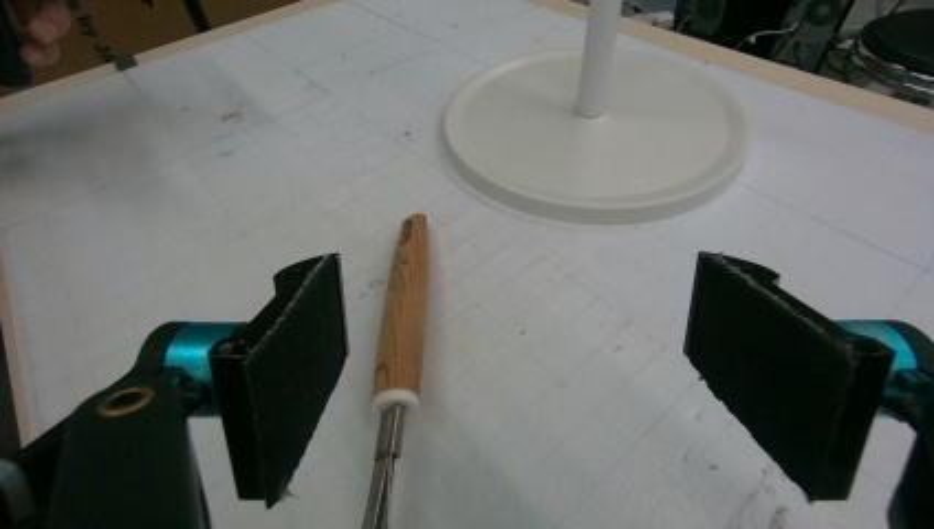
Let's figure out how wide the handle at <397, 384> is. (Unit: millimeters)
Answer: 19 millimeters
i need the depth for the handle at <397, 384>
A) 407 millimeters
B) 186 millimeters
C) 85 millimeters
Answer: B
